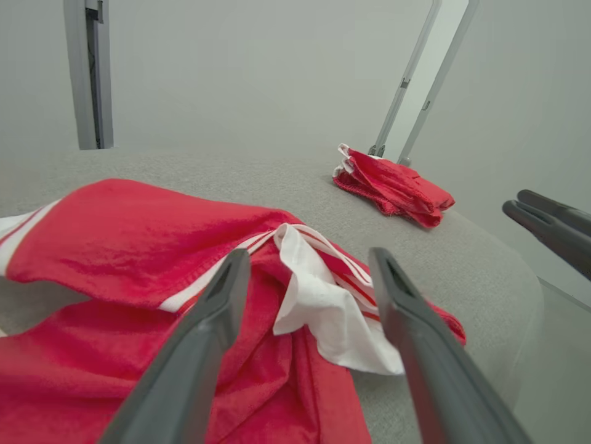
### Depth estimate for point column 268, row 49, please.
65.8 centimeters

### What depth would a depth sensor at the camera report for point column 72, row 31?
43.7 centimeters

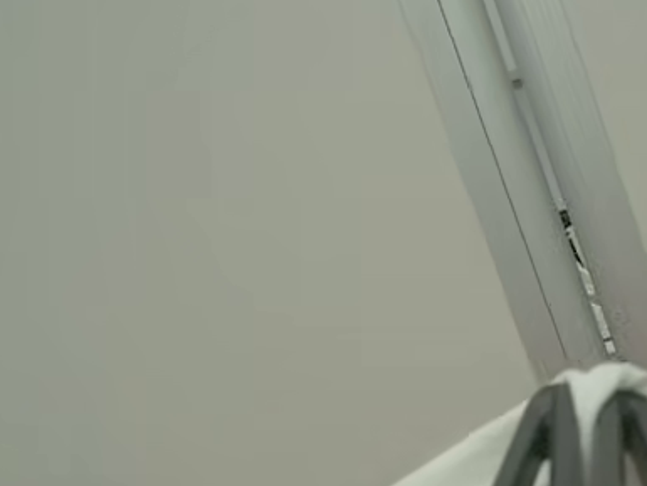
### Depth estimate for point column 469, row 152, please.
38.0 centimeters

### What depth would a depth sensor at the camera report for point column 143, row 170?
42.9 centimeters

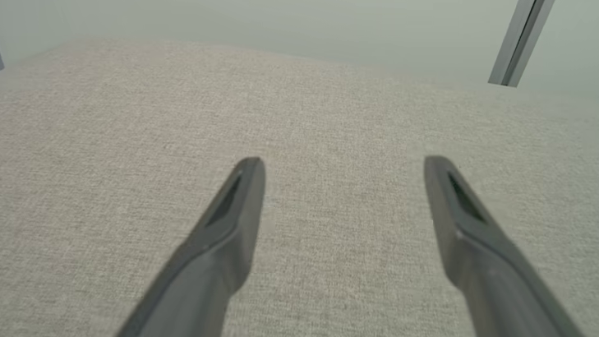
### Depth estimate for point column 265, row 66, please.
38.4 centimeters

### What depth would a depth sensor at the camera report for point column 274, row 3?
60.6 centimeters

